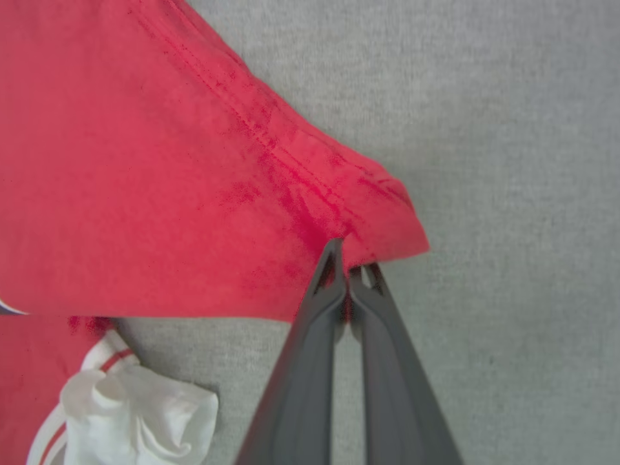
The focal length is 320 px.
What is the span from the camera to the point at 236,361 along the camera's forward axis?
6.48 inches

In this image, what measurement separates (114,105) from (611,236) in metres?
0.25

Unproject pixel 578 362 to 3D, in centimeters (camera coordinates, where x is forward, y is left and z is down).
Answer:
(13.9, -13.1, 6.4)

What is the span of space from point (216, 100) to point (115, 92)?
0.05 m

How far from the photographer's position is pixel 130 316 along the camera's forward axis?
0.562ft

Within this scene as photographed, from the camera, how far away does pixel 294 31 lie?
152 mm

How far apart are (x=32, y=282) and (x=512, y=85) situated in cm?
26.5

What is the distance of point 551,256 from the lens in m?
0.14

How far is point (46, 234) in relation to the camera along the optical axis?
17.8cm

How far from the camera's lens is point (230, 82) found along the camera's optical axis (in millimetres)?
152

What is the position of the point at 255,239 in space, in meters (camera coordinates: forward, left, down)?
(0.159, 0.026, 0.003)

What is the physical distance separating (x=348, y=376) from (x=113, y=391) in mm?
104

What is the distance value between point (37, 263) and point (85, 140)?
0.234 feet

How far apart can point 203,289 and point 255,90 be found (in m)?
0.10

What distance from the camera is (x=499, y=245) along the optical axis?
140 millimetres

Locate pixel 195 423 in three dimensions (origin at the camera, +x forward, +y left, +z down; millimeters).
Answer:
(156, 55, 92)

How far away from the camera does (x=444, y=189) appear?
0.468 feet

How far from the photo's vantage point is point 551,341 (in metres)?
0.14
